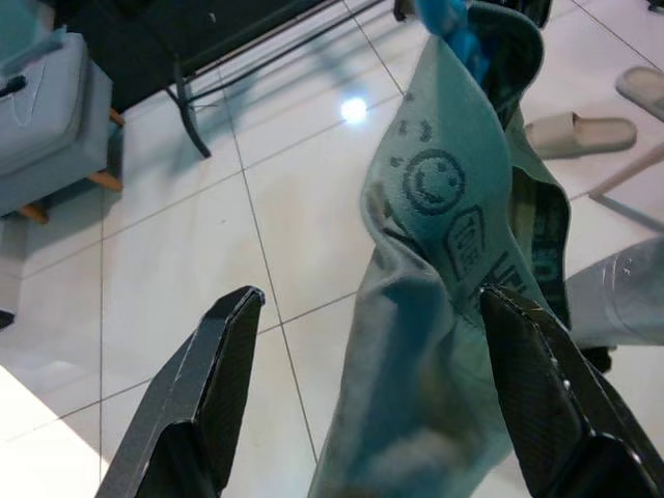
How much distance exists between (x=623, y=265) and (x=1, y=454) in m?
1.409

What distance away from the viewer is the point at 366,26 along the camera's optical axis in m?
1.434

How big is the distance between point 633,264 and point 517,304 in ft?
1.196

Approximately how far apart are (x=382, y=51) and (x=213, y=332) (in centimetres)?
144.1

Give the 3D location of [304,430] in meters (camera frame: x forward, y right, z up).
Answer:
(0.925, -0.071, -0.401)

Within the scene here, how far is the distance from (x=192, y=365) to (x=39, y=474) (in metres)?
1.295

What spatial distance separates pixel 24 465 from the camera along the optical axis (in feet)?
3.436

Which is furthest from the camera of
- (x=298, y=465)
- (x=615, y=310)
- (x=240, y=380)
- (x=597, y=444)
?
(x=298, y=465)

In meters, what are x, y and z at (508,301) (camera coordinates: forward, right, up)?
(0.096, 0.039, -0.012)

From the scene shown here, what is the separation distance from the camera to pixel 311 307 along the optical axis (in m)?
1.035

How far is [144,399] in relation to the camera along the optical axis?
0.074 m

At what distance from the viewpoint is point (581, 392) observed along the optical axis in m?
0.070

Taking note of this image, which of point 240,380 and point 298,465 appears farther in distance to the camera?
point 298,465

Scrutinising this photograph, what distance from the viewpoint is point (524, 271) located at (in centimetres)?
12.5

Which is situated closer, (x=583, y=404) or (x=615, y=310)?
(x=583, y=404)

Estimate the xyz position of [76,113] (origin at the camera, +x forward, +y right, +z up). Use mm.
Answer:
(1203, -748, 383)

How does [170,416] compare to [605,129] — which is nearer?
[170,416]

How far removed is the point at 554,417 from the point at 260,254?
1096mm

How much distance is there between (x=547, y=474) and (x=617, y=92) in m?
1.283

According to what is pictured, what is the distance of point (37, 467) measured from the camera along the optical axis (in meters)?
1.036

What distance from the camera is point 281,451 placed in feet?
3.013

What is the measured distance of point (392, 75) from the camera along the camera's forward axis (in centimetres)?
130.0

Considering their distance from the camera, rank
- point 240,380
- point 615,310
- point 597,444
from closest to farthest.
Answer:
point 597,444 < point 240,380 < point 615,310
